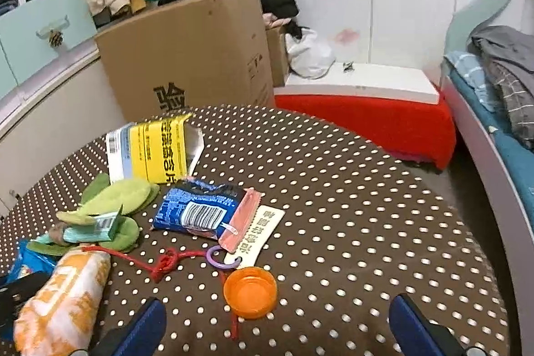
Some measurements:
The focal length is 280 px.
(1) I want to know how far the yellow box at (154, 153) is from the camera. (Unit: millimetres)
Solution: Depth: 232mm.
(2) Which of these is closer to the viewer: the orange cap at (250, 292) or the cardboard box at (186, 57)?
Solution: Should be the orange cap.
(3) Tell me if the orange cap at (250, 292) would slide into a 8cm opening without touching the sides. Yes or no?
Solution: yes
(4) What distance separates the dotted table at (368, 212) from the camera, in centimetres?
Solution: 19.5cm, roughly.
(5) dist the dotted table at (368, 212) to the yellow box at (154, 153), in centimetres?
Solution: It's about 18.9cm.
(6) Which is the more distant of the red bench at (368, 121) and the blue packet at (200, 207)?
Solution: the red bench
